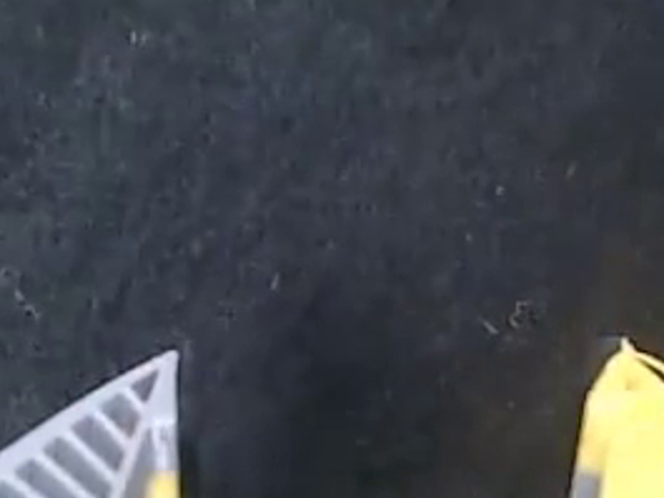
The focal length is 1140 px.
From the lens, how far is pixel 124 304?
14.8cm

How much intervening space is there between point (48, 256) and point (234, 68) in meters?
0.034

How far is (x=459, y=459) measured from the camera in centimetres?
15.5

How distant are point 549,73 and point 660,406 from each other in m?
0.049

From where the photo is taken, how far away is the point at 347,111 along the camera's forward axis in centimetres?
15.0

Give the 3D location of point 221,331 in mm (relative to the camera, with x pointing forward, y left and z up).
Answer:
(150, 15, -11)

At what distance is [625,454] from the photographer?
4.59 inches

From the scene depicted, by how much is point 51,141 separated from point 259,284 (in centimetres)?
3.3

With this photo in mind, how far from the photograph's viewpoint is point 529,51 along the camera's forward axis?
0.502 feet

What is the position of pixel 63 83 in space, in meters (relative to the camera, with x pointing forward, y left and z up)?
(0.145, 0.035, 0.021)

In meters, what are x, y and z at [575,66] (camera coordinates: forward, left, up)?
(0.154, -0.032, 0.024)

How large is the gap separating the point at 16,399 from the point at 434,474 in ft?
0.185

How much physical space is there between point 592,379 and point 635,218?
2.2 cm

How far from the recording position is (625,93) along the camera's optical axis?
0.155m

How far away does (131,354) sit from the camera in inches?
5.82

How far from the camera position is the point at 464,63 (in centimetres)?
15.2

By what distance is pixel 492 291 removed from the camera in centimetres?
15.4
